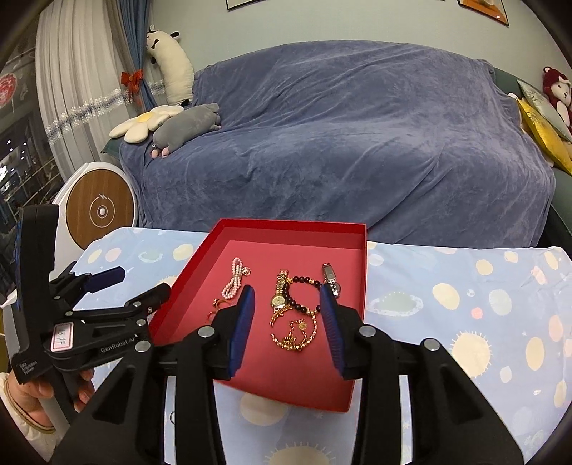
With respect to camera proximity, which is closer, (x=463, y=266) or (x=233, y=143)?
(x=463, y=266)

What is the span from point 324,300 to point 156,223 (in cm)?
128.6

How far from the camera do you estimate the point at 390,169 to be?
65.1cm

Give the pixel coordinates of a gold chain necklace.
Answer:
(295,334)

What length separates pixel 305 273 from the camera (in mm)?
311

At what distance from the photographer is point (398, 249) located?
31.1cm

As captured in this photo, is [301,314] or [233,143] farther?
[233,143]

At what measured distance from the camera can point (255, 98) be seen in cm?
111.3

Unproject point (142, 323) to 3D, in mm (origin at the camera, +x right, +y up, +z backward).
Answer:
(-96, -61, -116)

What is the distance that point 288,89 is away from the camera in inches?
38.60

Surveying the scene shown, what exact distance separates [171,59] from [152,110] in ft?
1.88

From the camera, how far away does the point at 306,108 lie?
96.2 cm

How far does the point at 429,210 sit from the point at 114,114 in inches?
76.38

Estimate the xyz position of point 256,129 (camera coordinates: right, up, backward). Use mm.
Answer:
(-147, 508, -1003)

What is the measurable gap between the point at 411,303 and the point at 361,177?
539mm

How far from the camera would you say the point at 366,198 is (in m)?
0.71

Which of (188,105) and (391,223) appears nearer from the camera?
(391,223)

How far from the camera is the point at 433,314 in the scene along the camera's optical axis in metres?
0.22
